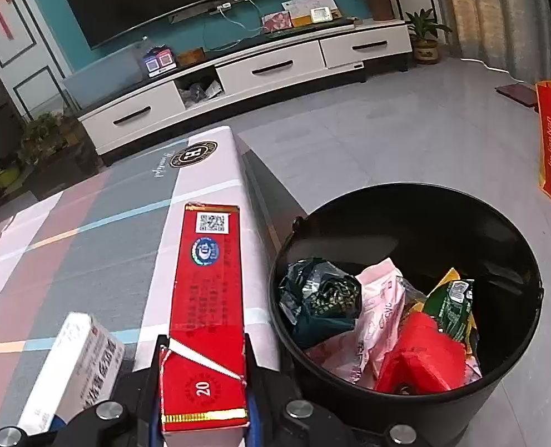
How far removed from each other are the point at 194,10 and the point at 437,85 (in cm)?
144.5

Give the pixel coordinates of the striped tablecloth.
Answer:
[78,276]

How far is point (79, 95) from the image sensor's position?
65.90 inches

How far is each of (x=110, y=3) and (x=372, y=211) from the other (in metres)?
2.055

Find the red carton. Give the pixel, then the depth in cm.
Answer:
(208, 309), 9.7 cm

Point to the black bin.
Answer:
(511, 342)

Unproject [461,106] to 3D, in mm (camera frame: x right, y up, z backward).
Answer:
(915, 567, -1401)

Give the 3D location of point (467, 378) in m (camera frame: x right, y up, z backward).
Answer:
(0.163, -0.117, -0.225)

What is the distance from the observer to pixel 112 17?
160.2cm

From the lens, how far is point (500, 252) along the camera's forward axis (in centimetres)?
26.0

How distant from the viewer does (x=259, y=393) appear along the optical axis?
0.081 m

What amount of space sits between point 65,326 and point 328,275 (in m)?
0.198

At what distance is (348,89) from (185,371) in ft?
6.494

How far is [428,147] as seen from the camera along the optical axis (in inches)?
46.30

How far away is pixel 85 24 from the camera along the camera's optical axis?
61.96 inches

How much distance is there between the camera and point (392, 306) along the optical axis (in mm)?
249

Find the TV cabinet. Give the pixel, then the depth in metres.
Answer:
(256, 76), 1.773 metres

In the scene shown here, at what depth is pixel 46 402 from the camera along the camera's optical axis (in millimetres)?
151

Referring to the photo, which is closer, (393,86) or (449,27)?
(393,86)

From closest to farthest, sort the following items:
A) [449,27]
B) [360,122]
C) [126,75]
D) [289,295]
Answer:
[289,295] → [360,122] → [126,75] → [449,27]
